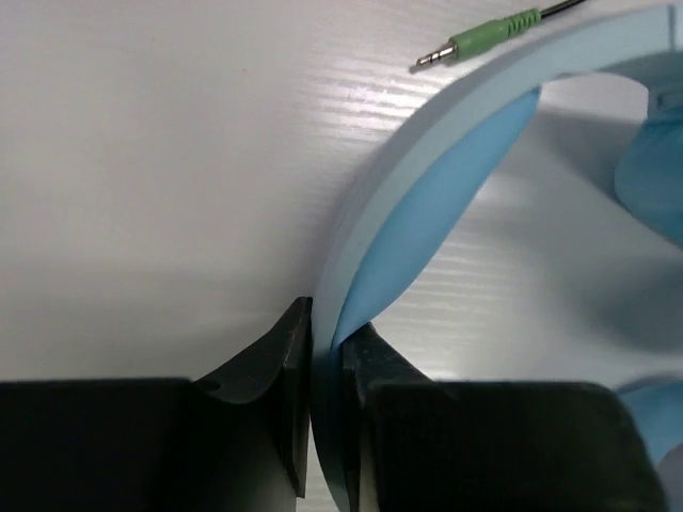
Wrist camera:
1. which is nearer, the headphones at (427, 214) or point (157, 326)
the headphones at (427, 214)
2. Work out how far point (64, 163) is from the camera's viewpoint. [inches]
5.3 inches
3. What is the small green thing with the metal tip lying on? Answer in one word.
Table
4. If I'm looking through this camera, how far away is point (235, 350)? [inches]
5.9 inches
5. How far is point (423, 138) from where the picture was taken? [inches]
3.7 inches
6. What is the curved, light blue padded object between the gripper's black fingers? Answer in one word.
Headphones
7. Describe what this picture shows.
A black gripper holds the band of light blue headphones over a pale table, with a green audio plug on a black cable lying nearby.
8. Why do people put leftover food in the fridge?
To keep it from spoiling
